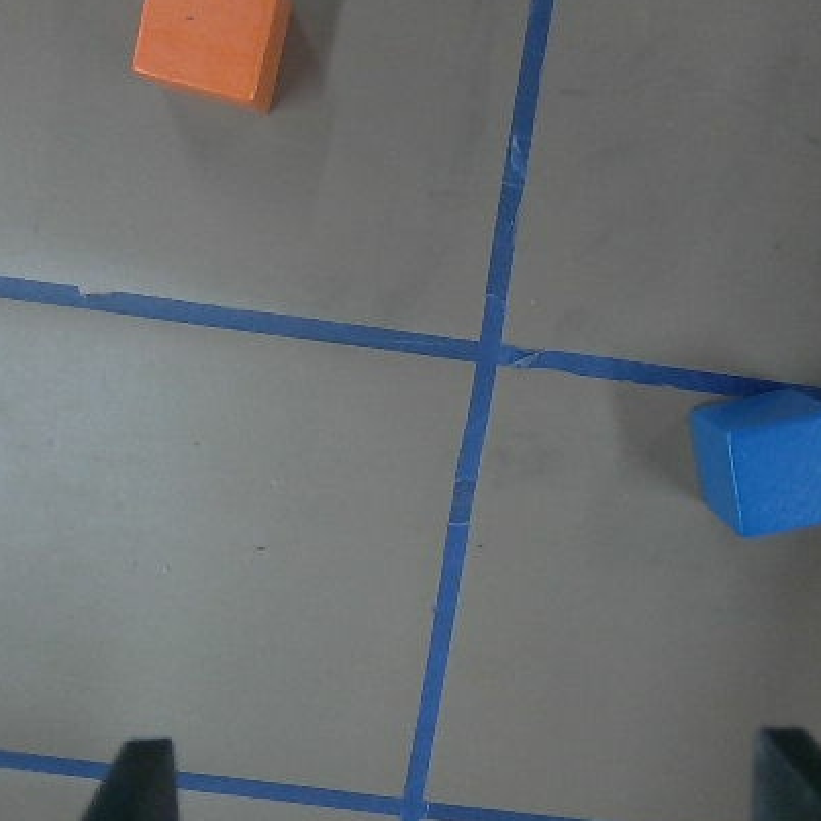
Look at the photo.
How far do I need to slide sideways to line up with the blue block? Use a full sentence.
The lateral shift required before the jaws line up with the blue block is 15.0 cm right.
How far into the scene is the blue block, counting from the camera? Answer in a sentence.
The distance between the camera and the blue block comes out to 40.2 cm.
